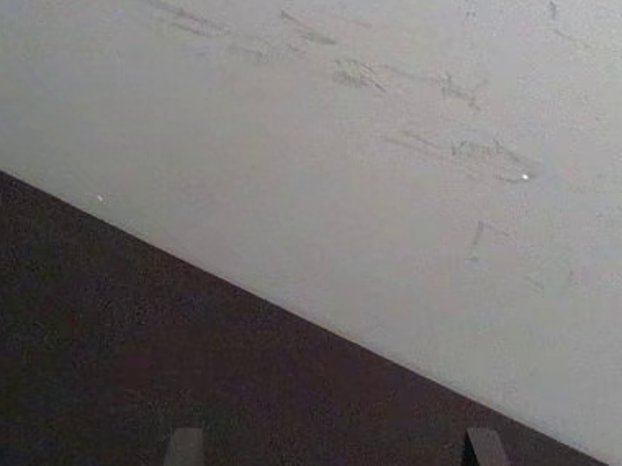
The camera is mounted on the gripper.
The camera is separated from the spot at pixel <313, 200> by 0.430 meters.
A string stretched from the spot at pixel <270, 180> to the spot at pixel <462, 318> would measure 0.157 meters.
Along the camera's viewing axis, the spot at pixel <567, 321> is 0.411 meters out.
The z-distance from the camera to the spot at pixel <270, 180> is 0.433 meters.
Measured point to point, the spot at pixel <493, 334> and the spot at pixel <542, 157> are 0.122 meters apart.
